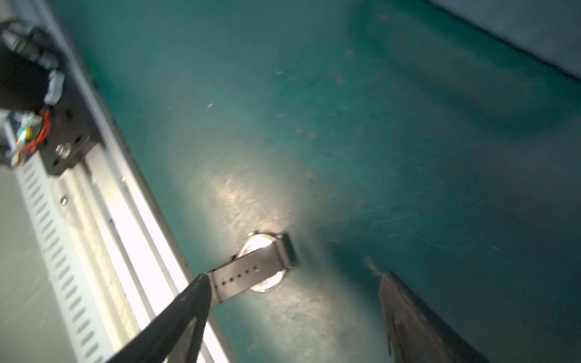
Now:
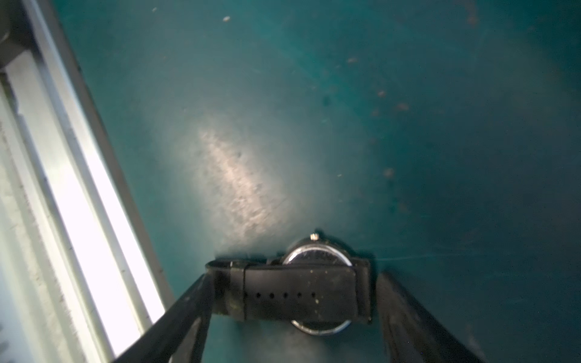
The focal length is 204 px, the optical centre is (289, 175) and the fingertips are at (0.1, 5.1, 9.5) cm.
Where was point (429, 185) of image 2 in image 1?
[333, 177]
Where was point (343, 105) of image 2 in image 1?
[279, 141]
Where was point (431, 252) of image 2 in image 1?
[340, 216]
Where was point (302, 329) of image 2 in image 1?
[256, 290]
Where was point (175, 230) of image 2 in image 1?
[191, 235]
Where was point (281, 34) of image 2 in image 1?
[242, 107]
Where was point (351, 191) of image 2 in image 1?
[290, 190]
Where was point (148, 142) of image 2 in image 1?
[172, 184]
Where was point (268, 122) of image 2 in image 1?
[239, 159]
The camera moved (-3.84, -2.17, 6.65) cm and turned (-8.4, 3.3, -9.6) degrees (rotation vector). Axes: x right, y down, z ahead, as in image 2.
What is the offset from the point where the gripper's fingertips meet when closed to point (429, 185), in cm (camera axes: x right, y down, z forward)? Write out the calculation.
Match in image 1: (333, 177)
Lens distortion: small
Corrected for the turn = (333, 177) rotated by (8.4, -3.3, 9.6) degrees = (323, 154)
Disparity in x = 323 - 429 = -106 px
Pixels from centre = 323 - 289 = 34 px
Depth = (focal length * move right - pixels from centre * move ahead) / disparity = (204 * (-3.84) - 34 * 6.65) / (-106) = (-783.36 - 226.1) / (-106) = -1009.46 / (-106) = 9.5 cm
Right of the camera = (x - centre x) * depth / focal length = (429 - 289) * 9.5 / 204 = 6.5 cm
Down from the camera = (y - centre y) * depth / focal length = (185 - 175) * 9.5 / 204 = 0.5 cm
Offset = (right, down, depth) - fingertips = (6.5, 0.5, 9.5) - (0.1, 5.1, 9.5) = (6.4, -4.6, 0.0) cm
Is that point where the fingertips would close? no
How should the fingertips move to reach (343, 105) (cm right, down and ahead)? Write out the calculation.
Match in image 1: (279, 141)
Lens distortion: small
Corrected for the turn = (279, 141) rotated by (8.4, -3.3, 9.6) degrees = (275, 107)
Disparity in x = 275 - 343 = -68 px
Pixels from centre = 275 - 289 = -14 px
Depth = (focal length * move right - pixels from centre * move ahead) / disparity = (204 * (-3.84) - (-14) * 6.65) / (-68) = (-783.36 - (-93.1)) / (-68) = -690.26 / (-68) = 10.2 cm
Right of the camera ≈ 2.7 cm
Down from the camera ≈ -3.3 cm
Offset = (right, down, depth) - fingertips = (2.7, -3.3, 10.2) - (0.1, 5.1, 9.5) = (2.6, -8.4, 0.7) cm
Is that point where the fingertips would close? no
